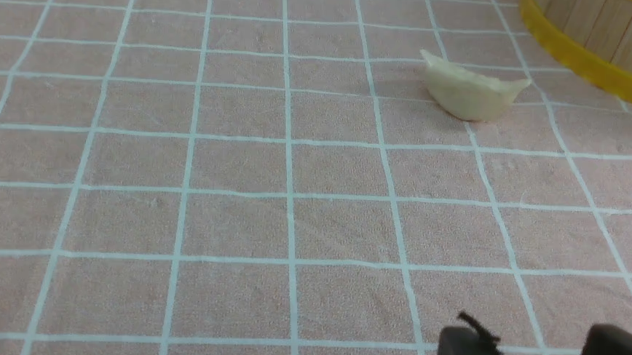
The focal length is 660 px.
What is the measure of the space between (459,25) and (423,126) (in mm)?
116

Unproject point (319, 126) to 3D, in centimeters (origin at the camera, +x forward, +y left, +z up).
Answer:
(34.5, -0.2, 2.7)

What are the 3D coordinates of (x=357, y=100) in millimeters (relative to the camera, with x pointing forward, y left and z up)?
(366, -22, 42)

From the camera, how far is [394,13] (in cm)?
44.5

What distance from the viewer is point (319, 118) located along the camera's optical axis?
1.149 feet

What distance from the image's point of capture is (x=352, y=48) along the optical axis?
1.339 feet

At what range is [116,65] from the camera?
36.5 cm

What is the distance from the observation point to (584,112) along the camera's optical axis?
0.378 meters

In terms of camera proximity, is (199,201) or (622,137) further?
(622,137)

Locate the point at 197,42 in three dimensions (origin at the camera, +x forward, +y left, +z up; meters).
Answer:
(0.391, 0.070, 0.080)

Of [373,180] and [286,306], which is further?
[373,180]

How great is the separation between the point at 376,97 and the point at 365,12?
0.312 feet

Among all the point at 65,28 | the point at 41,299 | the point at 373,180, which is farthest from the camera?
the point at 65,28

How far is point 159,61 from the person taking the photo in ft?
1.221

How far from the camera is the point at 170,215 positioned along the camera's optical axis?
0.928 ft

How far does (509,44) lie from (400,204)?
0.570ft

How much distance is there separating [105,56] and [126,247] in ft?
0.483

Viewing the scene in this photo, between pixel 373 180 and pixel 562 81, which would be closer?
pixel 373 180

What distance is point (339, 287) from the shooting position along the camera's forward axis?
0.868ft

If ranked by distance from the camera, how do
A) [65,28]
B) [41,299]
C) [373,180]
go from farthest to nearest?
[65,28] → [373,180] → [41,299]

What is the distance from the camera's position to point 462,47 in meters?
0.421

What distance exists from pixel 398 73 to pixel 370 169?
9.2 centimetres

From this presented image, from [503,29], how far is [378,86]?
114 millimetres
